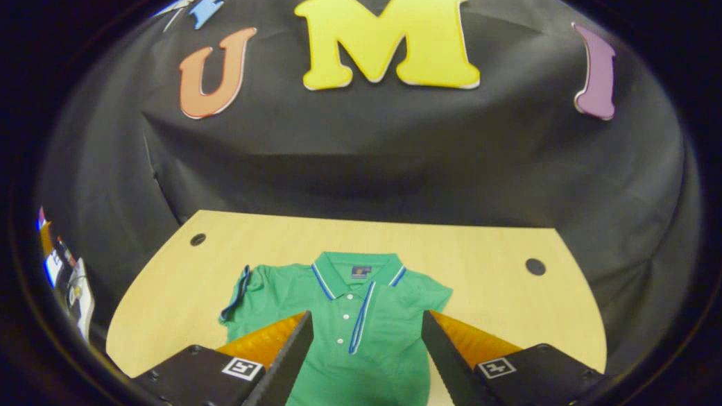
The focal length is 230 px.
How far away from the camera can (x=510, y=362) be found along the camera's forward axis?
0.171ft

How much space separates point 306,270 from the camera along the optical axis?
391 millimetres

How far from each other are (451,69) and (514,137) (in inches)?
7.56

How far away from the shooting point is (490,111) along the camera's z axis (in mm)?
333

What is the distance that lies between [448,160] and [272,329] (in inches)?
17.27

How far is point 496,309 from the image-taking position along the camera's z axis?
28.4 centimetres

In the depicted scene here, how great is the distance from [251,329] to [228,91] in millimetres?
591

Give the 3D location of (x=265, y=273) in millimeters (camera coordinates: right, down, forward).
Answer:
(-184, 148, 376)

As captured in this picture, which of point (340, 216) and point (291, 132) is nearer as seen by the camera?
point (291, 132)

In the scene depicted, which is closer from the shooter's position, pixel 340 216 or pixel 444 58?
pixel 444 58

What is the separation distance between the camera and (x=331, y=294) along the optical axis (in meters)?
0.337

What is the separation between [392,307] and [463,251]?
209 millimetres

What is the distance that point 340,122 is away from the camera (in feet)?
1.412

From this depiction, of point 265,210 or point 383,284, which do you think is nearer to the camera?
point 383,284

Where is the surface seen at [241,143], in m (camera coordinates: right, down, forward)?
(-0.316, -0.184, 0.507)

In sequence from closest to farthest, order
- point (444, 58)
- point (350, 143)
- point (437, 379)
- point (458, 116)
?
point (437, 379) < point (444, 58) < point (458, 116) < point (350, 143)

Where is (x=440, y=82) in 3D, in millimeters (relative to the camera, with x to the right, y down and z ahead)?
(141, -251, 328)

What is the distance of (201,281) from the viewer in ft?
1.172

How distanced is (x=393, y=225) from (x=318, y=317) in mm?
290

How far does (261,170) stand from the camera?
1.810ft

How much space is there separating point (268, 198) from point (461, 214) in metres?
0.528

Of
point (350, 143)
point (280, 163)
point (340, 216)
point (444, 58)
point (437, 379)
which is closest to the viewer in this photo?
point (437, 379)

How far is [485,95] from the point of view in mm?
316
